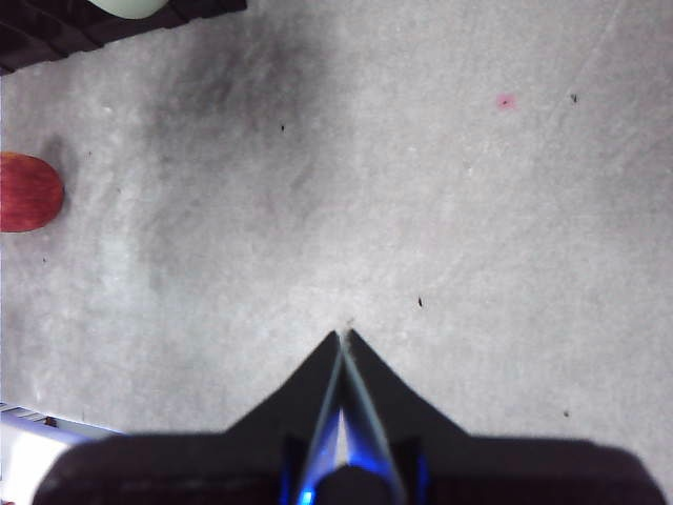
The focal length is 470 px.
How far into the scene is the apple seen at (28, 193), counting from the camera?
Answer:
It's about 424 mm away.
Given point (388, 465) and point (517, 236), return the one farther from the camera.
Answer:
Point (517, 236).
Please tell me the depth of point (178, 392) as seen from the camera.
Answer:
The depth is 399 mm.
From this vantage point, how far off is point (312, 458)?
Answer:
That's 78 mm.
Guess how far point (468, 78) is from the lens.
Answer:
Looks like 297 mm.
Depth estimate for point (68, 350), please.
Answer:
Approximately 460 mm.
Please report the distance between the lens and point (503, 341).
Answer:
That's 287 mm.
